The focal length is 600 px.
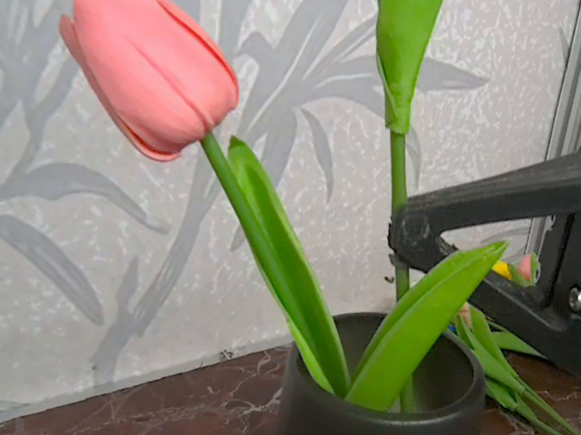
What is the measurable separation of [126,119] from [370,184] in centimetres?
52.2

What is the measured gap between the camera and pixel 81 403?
527 millimetres

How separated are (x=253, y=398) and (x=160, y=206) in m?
0.18

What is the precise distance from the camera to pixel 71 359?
568mm

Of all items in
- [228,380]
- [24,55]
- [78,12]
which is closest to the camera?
[78,12]

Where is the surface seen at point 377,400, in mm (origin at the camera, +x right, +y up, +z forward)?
(29, -58, 194)

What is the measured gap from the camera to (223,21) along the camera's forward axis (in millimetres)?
555

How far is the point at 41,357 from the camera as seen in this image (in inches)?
21.82

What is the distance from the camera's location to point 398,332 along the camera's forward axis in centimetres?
18.3

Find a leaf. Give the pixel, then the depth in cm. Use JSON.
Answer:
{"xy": [427, 324], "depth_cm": 18.2}

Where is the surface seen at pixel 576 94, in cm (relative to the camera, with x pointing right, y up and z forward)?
(38.1, 15.1, 77.3)

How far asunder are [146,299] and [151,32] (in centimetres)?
43.8

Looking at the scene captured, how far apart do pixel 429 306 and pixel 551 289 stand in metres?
0.05

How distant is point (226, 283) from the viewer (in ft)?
2.05

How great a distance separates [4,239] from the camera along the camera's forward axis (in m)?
0.52

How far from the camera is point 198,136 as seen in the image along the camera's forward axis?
0.18 m

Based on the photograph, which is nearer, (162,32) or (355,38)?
(162,32)

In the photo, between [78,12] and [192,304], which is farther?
[192,304]
